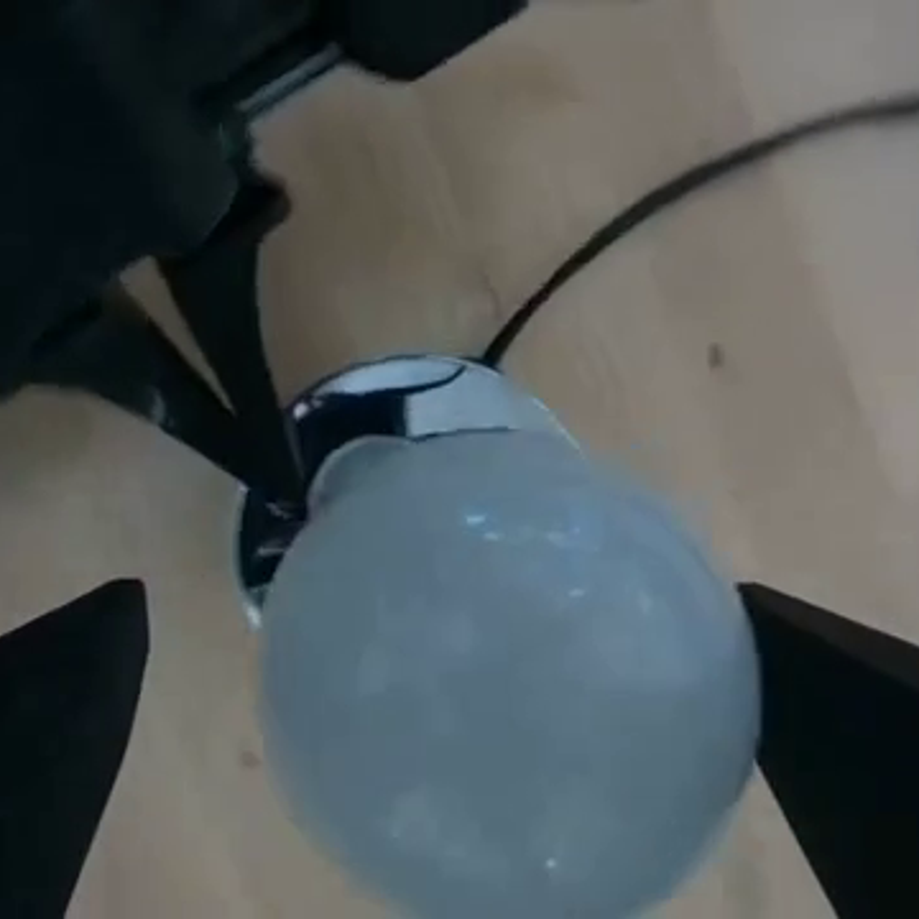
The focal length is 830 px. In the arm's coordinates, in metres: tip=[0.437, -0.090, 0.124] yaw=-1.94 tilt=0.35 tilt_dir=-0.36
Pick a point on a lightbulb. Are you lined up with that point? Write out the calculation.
Lightbulb: at (511, 670)
Spot straight below the gripper: (433, 603)
Gap right in the image ≈ 0.006 m
Gap up in the image ≈ -0.003 m
Image right, in the arm's axes = (cos(yaw), sin(yaw)) = (cos(-1.94), sin(-1.94)) = (-0.361, -0.933)
Image up, in the arm's axes = (-sin(yaw), cos(yaw)) = (0.933, -0.361)
Move = gap right × image right + gap up × image up = 0.006 × (-0.361, -0.933) + (-0.003) × (0.933, -0.361) = (-0.005, -0.005) m
New position = tip + move = (0.437, -0.090) + (-0.005, -0.005) = (0.432, -0.095) m
Distance to move = √((-0.005)² + (-0.005)²) = 0.007 m
Lined up (within 0.02 m)? 0.007 < 0.02, so yes
